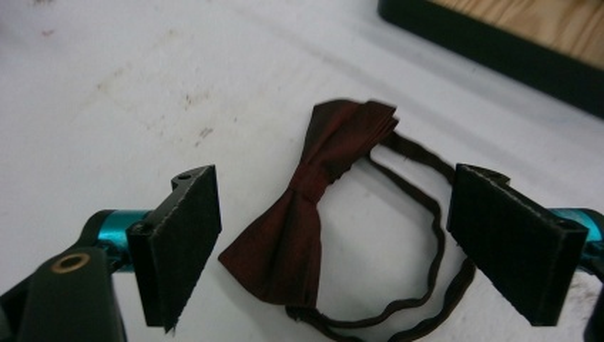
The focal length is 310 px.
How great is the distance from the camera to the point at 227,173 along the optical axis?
190 millimetres

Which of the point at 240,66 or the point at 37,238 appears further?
the point at 240,66

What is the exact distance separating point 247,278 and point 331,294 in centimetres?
4.3

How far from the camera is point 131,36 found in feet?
0.823

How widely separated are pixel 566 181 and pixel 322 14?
199 millimetres

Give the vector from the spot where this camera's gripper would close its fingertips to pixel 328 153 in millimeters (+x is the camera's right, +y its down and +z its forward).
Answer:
(5, -16, 53)

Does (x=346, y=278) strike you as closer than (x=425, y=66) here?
Yes

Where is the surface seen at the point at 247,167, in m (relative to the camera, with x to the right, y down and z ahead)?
(-0.033, -0.002, 0.190)

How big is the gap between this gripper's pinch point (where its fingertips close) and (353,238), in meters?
0.065

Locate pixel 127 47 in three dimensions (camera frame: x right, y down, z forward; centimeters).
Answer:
(-13.9, -9.8, 24.6)

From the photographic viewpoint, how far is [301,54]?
228mm

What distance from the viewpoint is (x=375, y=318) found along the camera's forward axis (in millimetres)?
142

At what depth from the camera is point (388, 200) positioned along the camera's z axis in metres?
0.174

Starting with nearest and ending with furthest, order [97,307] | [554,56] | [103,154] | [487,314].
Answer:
[97,307] < [487,314] < [554,56] < [103,154]

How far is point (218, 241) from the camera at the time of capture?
6.74 inches

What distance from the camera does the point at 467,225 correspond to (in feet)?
0.301

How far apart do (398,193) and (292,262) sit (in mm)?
74

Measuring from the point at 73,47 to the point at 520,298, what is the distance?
12.78 inches

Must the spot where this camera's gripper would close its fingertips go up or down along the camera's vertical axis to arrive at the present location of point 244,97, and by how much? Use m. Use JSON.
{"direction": "up", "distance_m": 0.057}

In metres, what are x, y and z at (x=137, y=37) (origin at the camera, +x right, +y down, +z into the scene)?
(-0.133, -0.108, 0.250)

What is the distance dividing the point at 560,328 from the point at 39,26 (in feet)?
1.369

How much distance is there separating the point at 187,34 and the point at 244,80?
71mm

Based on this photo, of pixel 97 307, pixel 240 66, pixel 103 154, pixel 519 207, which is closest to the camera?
pixel 97 307

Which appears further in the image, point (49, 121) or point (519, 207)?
point (49, 121)

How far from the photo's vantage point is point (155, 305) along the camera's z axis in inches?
2.63

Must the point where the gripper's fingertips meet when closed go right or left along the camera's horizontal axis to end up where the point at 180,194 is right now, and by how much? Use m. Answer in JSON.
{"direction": "left", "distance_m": 0.040}

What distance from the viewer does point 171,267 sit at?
70 millimetres
